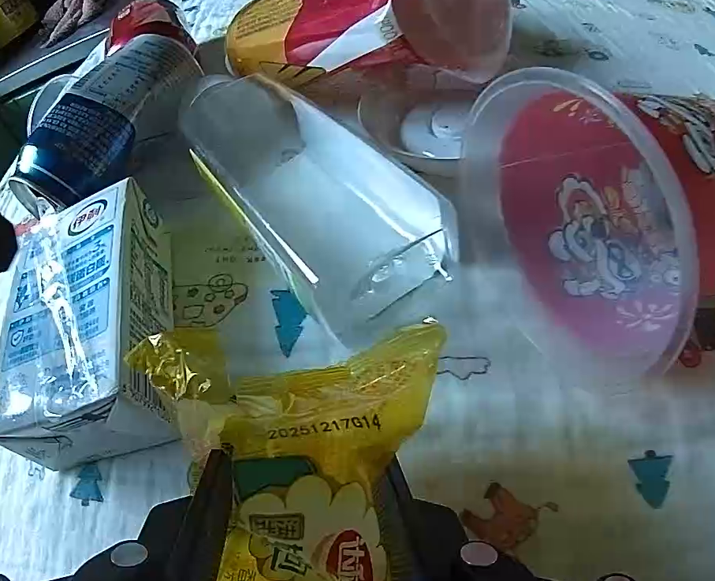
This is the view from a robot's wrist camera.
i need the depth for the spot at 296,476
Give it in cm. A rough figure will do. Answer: 10 centimeters
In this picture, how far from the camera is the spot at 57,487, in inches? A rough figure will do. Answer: 6 inches
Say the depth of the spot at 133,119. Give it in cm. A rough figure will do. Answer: 20 centimeters
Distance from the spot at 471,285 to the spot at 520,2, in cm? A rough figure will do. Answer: 27 centimeters
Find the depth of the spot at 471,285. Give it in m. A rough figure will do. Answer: 0.17 meters
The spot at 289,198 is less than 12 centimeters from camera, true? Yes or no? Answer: No
